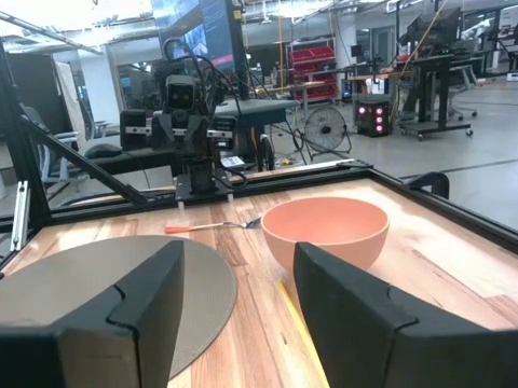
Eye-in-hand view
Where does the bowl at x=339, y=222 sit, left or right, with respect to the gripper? right
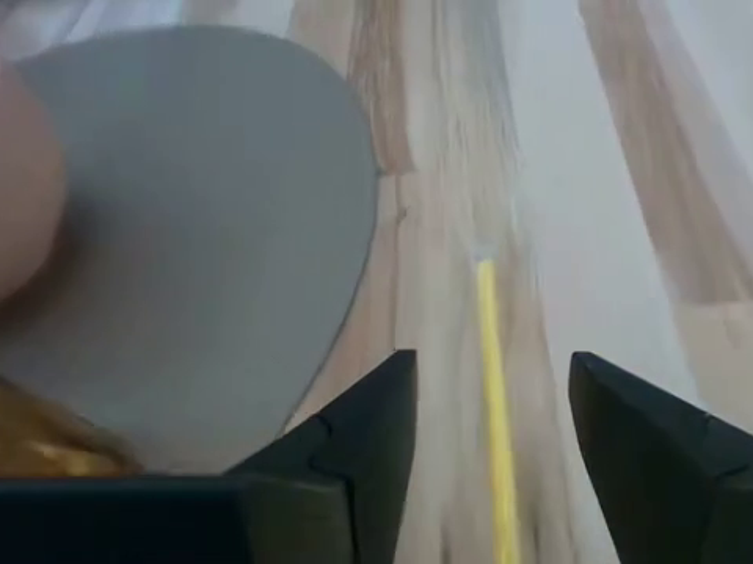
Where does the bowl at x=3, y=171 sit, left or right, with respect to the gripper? left
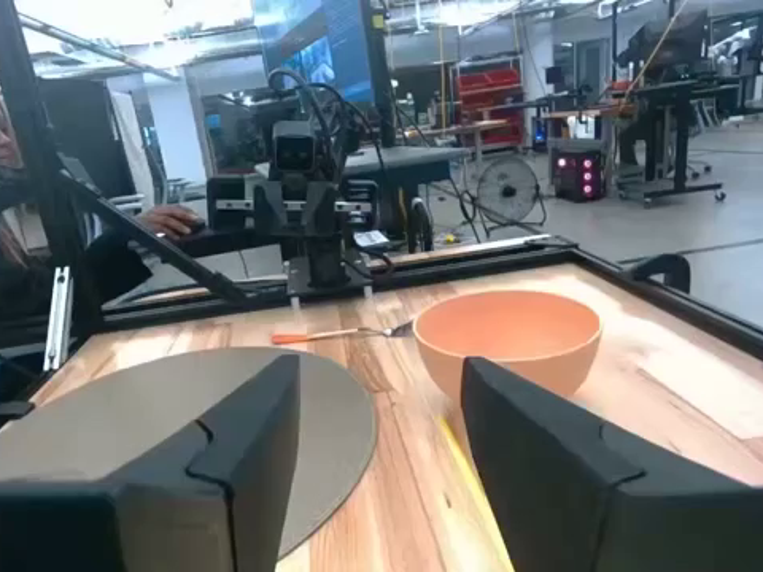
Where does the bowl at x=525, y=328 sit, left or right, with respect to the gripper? right
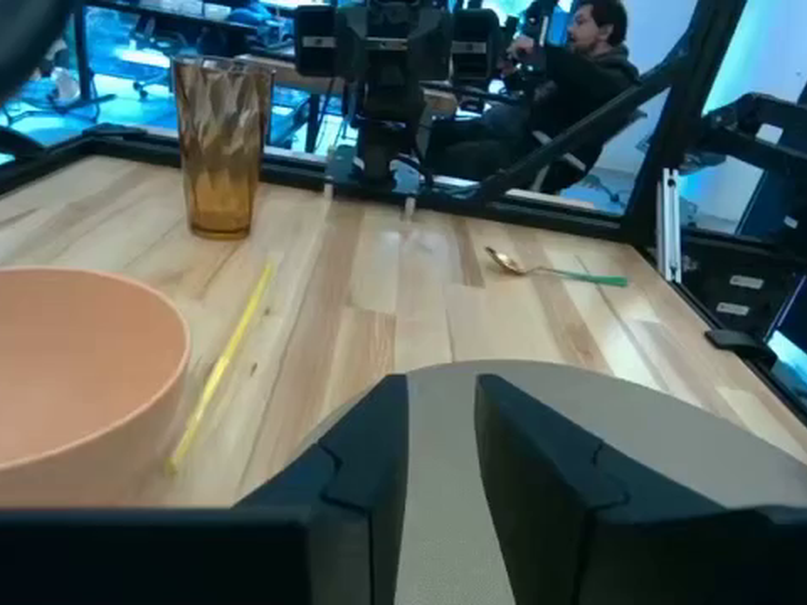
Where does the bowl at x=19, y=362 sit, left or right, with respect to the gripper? left
